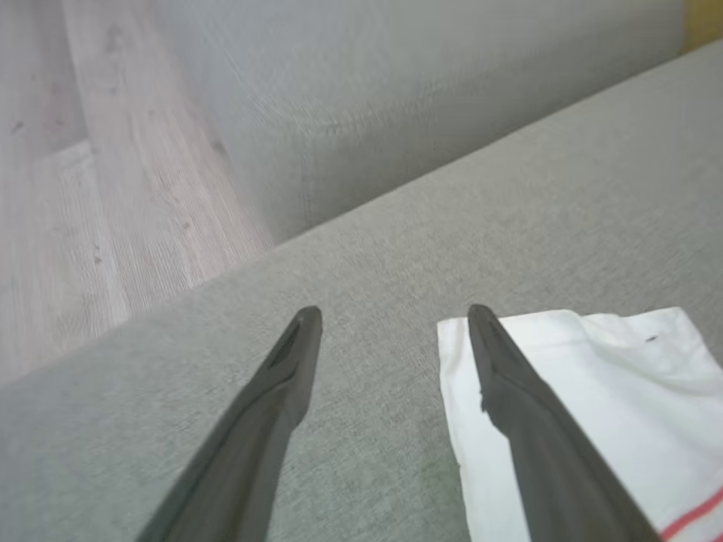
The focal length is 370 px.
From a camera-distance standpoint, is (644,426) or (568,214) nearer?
(644,426)

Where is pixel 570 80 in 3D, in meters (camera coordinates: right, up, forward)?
(0.226, 0.206, 0.382)

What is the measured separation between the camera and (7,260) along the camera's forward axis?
2.165 ft

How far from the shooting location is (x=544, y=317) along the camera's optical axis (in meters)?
0.163

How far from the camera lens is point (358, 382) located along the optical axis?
0.562ft

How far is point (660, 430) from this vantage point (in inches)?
5.17

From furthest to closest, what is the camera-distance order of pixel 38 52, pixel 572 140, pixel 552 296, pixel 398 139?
1. pixel 38 52
2. pixel 398 139
3. pixel 572 140
4. pixel 552 296

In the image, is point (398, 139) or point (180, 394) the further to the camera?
point (398, 139)

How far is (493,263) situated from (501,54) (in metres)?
0.263

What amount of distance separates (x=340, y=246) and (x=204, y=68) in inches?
11.13

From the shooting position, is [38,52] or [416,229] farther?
[38,52]

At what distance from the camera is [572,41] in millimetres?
370

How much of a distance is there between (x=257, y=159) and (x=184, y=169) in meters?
0.437

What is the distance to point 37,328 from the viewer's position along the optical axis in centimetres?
64.3

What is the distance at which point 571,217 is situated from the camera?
0.204m

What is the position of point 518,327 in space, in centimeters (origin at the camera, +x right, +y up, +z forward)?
(7.3, -2.6, 16.5)

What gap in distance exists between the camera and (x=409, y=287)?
197mm

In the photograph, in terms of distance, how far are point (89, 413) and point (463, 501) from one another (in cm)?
18.3

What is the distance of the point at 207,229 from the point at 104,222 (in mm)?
195

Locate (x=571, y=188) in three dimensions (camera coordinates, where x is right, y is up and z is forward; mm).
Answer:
(129, 51, 217)

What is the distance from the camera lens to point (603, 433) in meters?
0.136

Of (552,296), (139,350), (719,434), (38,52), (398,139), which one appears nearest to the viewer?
(719,434)

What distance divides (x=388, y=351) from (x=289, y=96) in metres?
0.256
